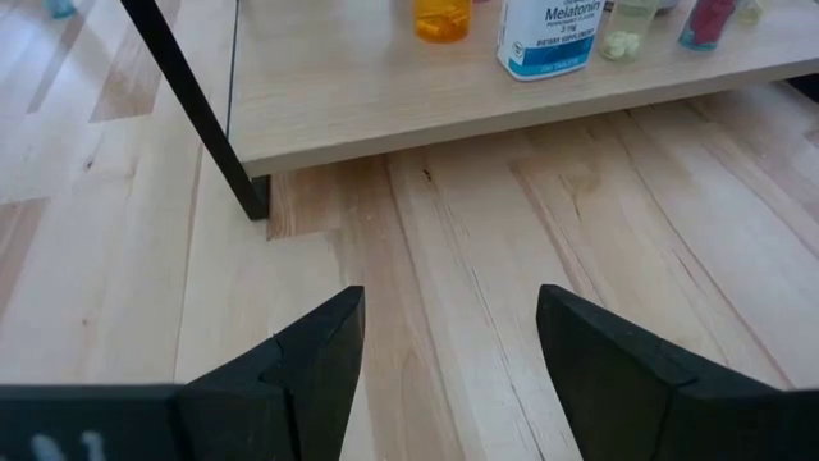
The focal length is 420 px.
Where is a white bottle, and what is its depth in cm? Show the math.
Position in the image: (547, 31)
Edge pixels: (498, 40), (593, 40)
Apparent size = 593 - 498 = 95 px
Actual size ≈ 5.2 cm
Distance = focal length × actual size / apparent size = 420 × 5.2 / 95 = 23.0 cm
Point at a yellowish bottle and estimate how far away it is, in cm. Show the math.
Position in the image: (448, 19)
Edge pixels: (415, 21), (470, 21)
Apparent size = 470 - 415 = 55 px
Actual size ≈ 3.6 cm
Distance = focal length × actual size / apparent size = 420 × 3.6 / 55 = 27.5 cm
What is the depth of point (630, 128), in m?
0.29
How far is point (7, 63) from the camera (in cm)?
36.8
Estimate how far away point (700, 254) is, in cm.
22.6
